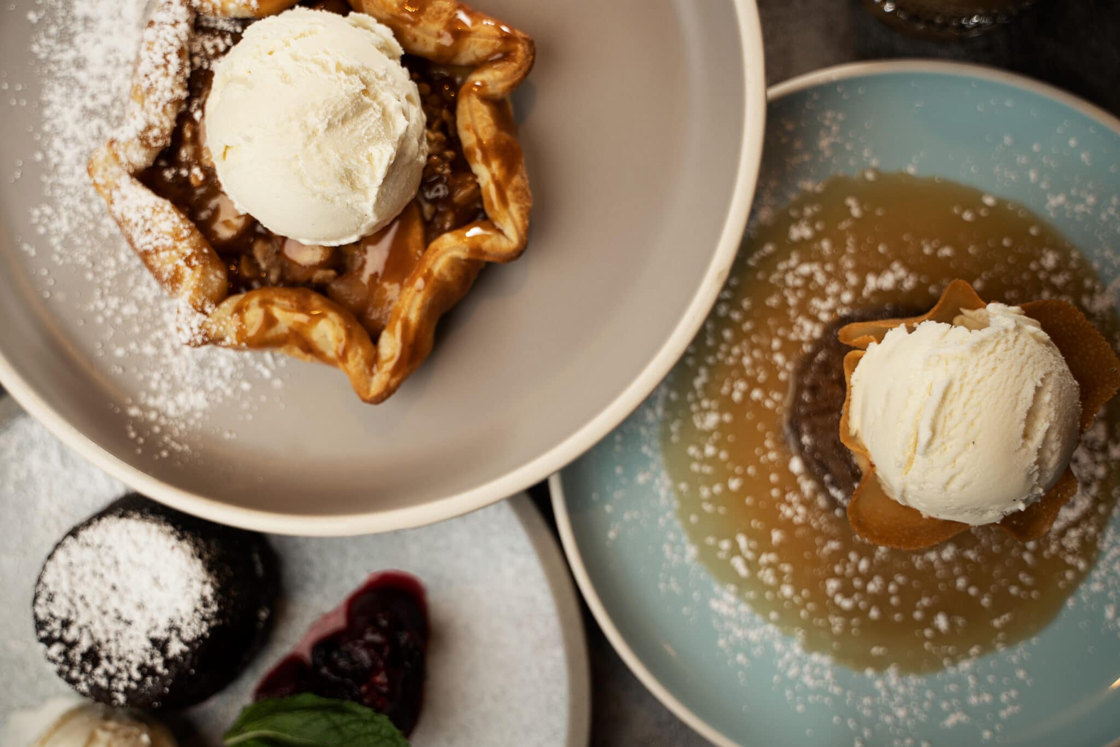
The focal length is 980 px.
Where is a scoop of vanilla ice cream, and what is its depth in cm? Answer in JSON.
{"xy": [316, 127], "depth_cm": 24.6}
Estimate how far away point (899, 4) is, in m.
0.298
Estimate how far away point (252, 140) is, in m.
0.250
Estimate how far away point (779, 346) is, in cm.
30.8
